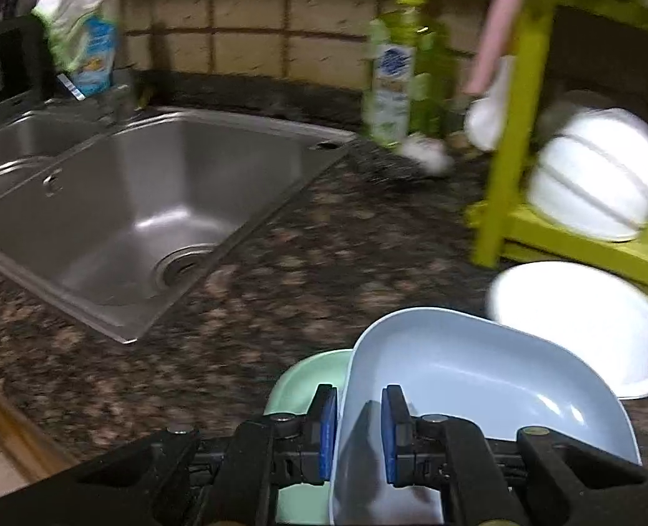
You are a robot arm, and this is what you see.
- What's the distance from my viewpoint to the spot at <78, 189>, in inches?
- about 25.8 inches
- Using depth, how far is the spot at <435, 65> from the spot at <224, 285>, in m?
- about 0.365 metres
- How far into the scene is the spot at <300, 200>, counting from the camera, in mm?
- about 482 millimetres
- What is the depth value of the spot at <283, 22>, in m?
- about 0.651 metres
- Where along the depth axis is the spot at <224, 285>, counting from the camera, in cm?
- about 36.8 centimetres
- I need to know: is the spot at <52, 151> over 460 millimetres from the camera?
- yes
